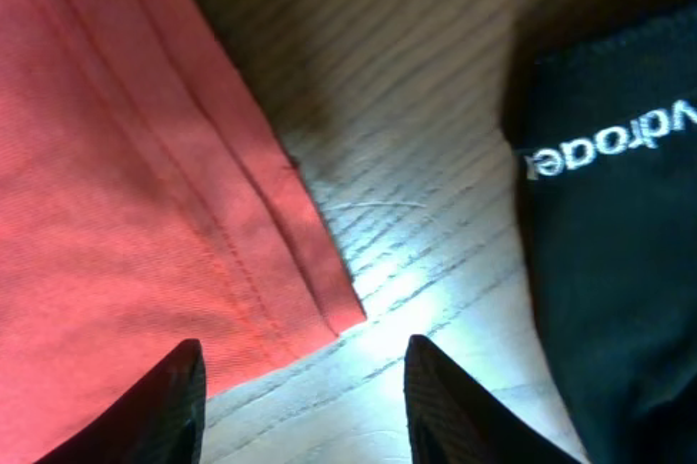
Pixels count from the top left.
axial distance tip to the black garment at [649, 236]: 3.2 cm.
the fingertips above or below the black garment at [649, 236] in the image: Below.
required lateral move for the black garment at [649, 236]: Right.
